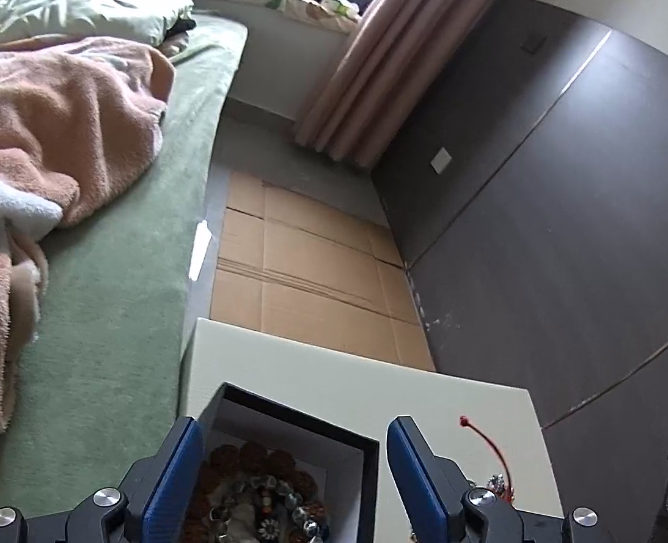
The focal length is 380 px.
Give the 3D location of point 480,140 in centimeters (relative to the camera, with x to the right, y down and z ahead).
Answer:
(51.5, -46.7, 119.9)

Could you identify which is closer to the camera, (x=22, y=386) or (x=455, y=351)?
(x=22, y=386)

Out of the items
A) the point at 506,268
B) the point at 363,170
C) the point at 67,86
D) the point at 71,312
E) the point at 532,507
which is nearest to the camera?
the point at 71,312

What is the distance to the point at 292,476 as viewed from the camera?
19.6cm

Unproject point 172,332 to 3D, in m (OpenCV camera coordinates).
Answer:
(-0.118, 0.043, 0.255)

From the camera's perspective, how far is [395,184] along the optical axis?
1.621 meters

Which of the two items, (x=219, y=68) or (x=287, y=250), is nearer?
(x=219, y=68)

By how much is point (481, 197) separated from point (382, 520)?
1.091m

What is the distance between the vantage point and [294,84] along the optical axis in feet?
4.955

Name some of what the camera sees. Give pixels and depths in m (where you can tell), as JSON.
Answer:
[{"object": "grey bead bracelet", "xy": [274, 536]}, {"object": "brown bead bracelet", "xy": [253, 457]}, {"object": "open black box", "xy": [366, 512], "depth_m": 0.179}, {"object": "white desk", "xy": [320, 365], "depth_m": 0.306}, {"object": "green bed", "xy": [94, 340], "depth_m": 0.213}]

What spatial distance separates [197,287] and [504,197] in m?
0.905

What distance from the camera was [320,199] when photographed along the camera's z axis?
1432 millimetres

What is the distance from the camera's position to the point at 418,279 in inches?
51.49

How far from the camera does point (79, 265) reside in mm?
242

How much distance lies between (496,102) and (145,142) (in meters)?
1.222

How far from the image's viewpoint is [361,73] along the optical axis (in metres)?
1.360

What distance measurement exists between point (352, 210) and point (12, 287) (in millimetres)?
1395

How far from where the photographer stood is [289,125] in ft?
5.356
